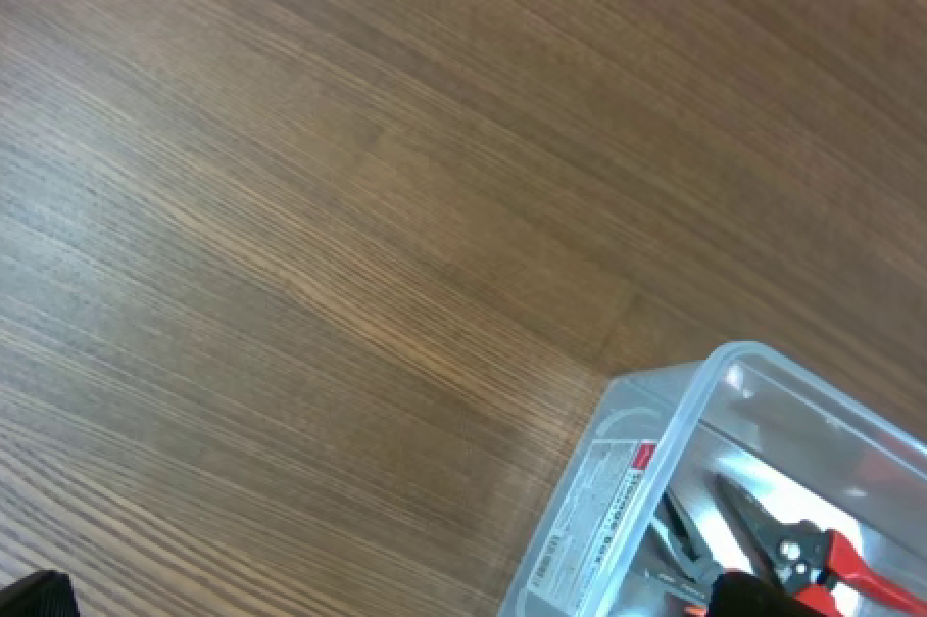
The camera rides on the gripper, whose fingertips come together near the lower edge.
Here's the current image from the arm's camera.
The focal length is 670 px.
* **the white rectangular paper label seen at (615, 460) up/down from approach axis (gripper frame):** 9.3 cm down
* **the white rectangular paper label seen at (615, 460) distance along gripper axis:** 17.6 cm
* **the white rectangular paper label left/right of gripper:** right
